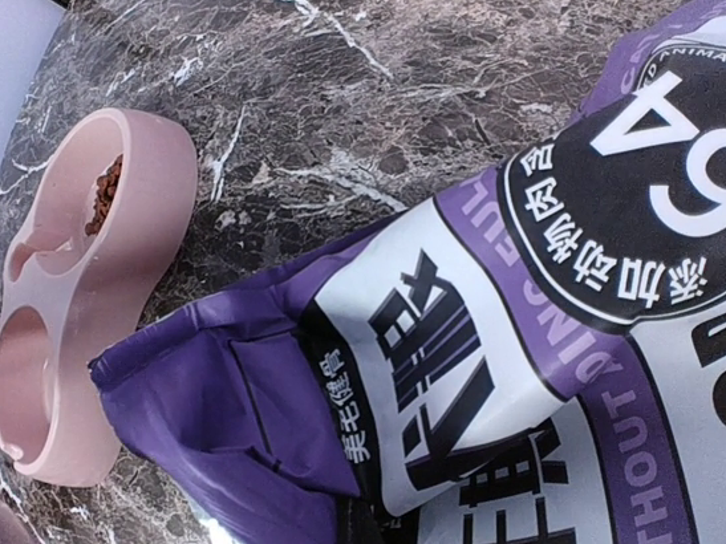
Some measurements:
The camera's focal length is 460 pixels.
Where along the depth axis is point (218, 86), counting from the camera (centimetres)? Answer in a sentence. Its depth is about 30.8 centimetres.
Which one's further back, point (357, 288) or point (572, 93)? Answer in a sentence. It's point (572, 93).
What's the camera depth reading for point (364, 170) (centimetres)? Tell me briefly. About 24.1 centimetres from the camera.
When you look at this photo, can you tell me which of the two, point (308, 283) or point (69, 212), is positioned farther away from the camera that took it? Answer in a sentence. I'd go with point (69, 212).
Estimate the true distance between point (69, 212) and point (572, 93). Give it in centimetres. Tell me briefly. ~36.9 centimetres
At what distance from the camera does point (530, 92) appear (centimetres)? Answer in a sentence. The depth is 21.2 centimetres.
